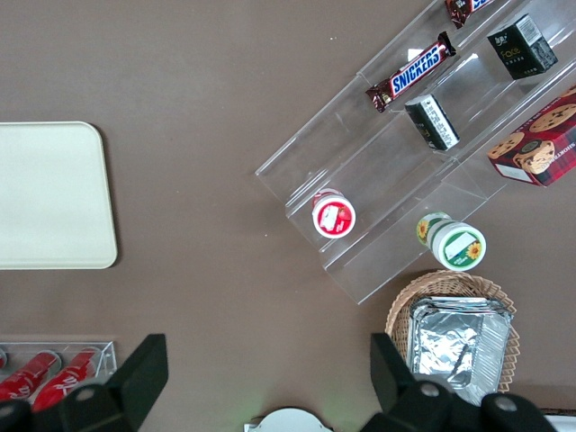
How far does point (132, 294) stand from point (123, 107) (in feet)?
1.08

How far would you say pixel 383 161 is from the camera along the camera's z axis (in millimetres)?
586

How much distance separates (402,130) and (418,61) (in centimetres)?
11.9

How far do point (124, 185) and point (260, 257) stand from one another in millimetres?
259

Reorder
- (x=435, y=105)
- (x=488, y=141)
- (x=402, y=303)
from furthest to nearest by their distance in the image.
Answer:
(x=402, y=303)
(x=488, y=141)
(x=435, y=105)

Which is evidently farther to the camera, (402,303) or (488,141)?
(402,303)

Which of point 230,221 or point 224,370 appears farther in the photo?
point 224,370

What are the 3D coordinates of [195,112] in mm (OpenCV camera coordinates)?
(-156, -160, 569)

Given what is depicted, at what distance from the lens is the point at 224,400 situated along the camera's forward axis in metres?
0.71

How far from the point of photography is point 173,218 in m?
0.61

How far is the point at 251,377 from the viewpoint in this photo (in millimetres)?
693

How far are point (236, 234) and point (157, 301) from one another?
0.651ft

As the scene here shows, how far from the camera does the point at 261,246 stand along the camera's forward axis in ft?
2.05

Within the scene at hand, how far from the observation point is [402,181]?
59.6 centimetres

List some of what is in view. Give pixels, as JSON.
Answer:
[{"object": "cream tray", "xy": [49, 193]}]

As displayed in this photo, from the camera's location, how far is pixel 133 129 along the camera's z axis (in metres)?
0.58

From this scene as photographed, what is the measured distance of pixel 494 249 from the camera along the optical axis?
2.044 ft

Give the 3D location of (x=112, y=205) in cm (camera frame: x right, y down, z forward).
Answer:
(-30.7, -1.3, 61.1)
